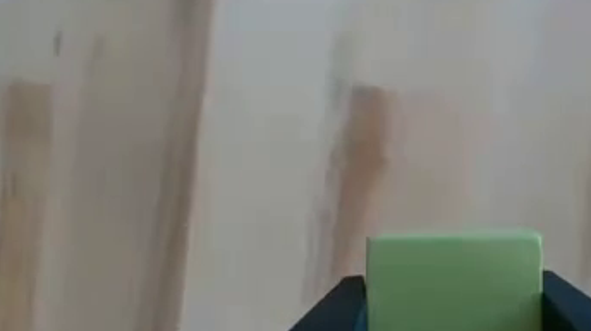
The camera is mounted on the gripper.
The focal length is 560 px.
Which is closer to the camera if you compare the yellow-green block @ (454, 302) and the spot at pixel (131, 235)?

Of the yellow-green block @ (454, 302) and the spot at pixel (131, 235), the one in front from the camera's view is the yellow-green block @ (454, 302).

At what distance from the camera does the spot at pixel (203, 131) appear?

The spot at pixel (203, 131) is at a depth of 7.0 inches.

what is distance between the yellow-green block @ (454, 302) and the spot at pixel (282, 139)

The distance of the yellow-green block @ (454, 302) from the spot at pixel (282, 139) is about 3.8 inches.

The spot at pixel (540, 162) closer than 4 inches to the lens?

Nope

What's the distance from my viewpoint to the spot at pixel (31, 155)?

The camera is separated from the spot at pixel (31, 155) by 7.2 inches.

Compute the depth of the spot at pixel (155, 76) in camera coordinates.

In this image, the depth of the spot at pixel (155, 76) is roughly 7.0 inches.

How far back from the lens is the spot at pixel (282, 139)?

The camera sees the spot at pixel (282, 139) at a depth of 6.9 inches.

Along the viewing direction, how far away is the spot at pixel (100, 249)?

Measured from the camera, the spot at pixel (100, 249) is 7.1 inches away.

